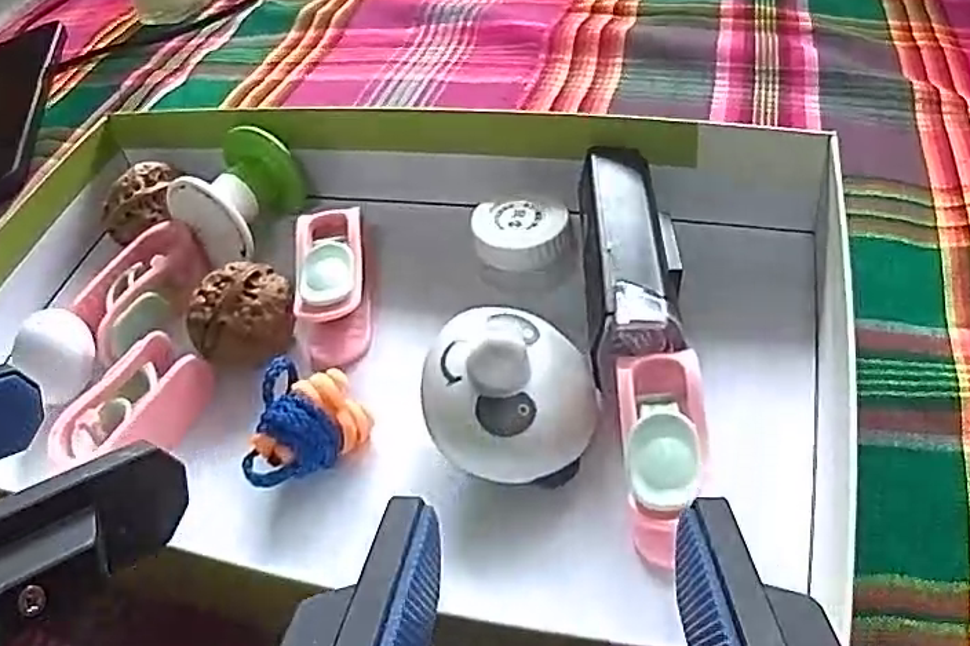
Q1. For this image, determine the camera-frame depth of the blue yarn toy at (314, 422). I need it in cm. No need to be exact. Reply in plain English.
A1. The camera is separated from the blue yarn toy at (314, 422) by 18 cm.

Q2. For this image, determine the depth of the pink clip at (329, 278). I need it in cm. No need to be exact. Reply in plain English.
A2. The camera is separated from the pink clip at (329, 278) by 21 cm.

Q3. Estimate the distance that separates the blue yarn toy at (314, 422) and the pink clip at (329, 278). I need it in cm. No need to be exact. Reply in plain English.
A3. Between the blue yarn toy at (314, 422) and the pink clip at (329, 278), the distance is 4 cm.

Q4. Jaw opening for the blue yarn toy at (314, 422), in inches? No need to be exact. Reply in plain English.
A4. A gripper closing on the blue yarn toy at (314, 422) needs an opening of about 1 in.

